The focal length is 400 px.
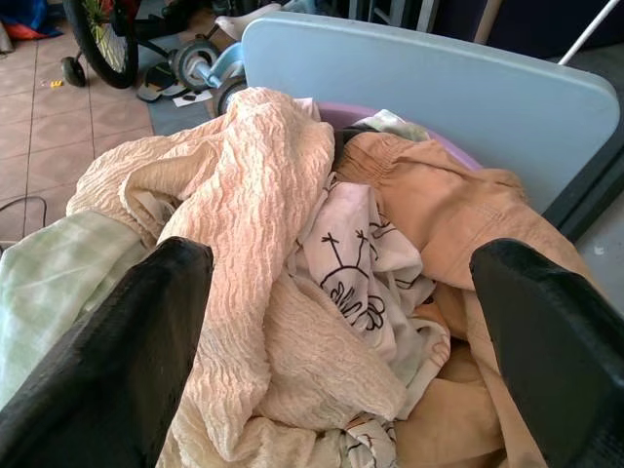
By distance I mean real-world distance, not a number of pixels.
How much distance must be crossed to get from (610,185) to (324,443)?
0.708 meters

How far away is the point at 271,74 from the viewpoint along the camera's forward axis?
41.2cm

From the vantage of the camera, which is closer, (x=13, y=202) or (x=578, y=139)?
(x=578, y=139)

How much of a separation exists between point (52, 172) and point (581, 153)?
1.213 m

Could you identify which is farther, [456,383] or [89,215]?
[89,215]

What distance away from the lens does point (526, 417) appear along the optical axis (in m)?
0.081

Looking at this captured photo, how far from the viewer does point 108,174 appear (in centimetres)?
30.1

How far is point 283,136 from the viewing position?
23.7 centimetres

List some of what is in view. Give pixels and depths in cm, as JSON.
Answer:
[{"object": "cream crinkled cloth", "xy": [264, 224], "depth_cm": 18.8}, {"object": "orange-tan garment", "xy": [458, 219], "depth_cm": 23.9}]

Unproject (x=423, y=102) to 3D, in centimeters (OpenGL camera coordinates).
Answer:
(10.3, 11.9, -36.4)

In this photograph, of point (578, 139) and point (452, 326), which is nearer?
point (452, 326)

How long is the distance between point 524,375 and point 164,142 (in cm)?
29.9

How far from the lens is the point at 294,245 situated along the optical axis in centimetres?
19.8

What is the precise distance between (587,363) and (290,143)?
197 mm

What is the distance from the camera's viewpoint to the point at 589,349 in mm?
62

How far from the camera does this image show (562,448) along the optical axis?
0.229 feet

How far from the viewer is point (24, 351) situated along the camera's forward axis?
0.204m

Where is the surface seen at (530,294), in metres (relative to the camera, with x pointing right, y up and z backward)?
(0.042, -0.013, -0.076)
